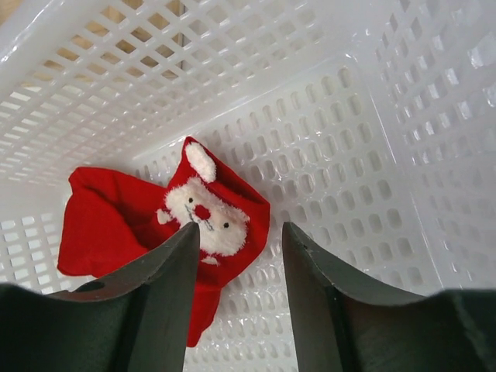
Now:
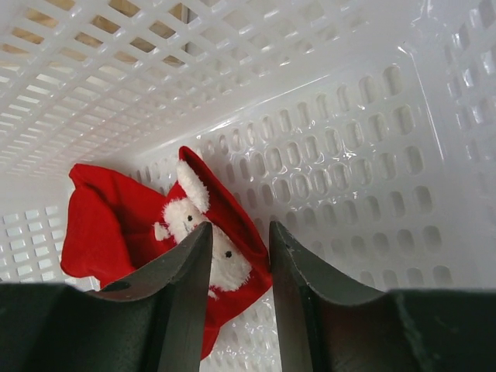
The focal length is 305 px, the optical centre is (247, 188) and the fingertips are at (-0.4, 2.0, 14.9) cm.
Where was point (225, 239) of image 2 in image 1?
[224, 213]
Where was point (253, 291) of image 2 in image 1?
[249, 254]
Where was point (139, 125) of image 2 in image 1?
[137, 130]
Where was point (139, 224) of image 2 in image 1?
[141, 216]
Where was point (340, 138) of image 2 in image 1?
[310, 123]
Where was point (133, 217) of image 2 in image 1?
[134, 210]
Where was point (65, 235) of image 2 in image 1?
[61, 238]
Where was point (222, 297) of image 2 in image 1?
[223, 262]
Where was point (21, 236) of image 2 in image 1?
[18, 242]
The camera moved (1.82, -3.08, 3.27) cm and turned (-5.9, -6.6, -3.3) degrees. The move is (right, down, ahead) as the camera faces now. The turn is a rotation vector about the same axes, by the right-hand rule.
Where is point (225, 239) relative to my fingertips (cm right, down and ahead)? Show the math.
In image 1: (224, 213)
Lens distortion: small
Without the rotation = (224, 213) rotated by (5.9, 6.6, 3.3) degrees = (259, 181)
Disparity in y = 181 - 239 = -58 px
Pixels from centre = 181 - 188 = -7 px
Depth = (focal length * move down - pixels from centre * move ahead) / disparity = (305 * (-3.08) - (-7) * 3.27) / (-58) = (-939.4 - (-22.89)) / (-58) = -916.51 / (-58) = 15.8 cm
Right of the camera = (x - centre x) * depth / focal length = (225 - 247) * 15.8 / 305 = -1.1 cm
Down from the camera = (y - centre y) * depth / focal length = (239 - 188) * 15.8 / 305 = 2.6 cm
Offset = (right, down, depth) - fingertips = (-1.1, 2.6, 15.8) - (-0.4, 2.0, 14.9) = (-0.7, 0.6, 0.9) cm
Is that point where the fingertips would close? maybe
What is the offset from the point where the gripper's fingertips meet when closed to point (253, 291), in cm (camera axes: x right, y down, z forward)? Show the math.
In image 1: (249, 254)
Lens distortion: small
Without the rotation = (249, 254) rotated by (5.9, 6.6, 3.3) degrees = (281, 223)
Disparity in y = 223 - 291 = -68 px
Pixels from centre = 223 - 188 = 35 px
Depth = (focal length * move down - pixels from centre * move ahead) / disparity = (305 * (-3.08) - 35 * 3.27) / (-68) = (-939.4 - 114.45) / (-68) = -1053.85 / (-68) = 15.5 cm
Right of the camera = (x - centre x) * depth / focal length = (253 - 247) * 15.5 / 305 = 0.3 cm
Down from the camera = (y - centre y) * depth / focal length = (291 - 188) * 15.5 / 305 = 5.2 cm
Offset = (right, down, depth) - fingertips = (0.3, 5.2, 15.5) - (-0.4, 2.0, 14.9) = (0.7, 3.2, 0.6) cm
Is that point where the fingertips would close? no
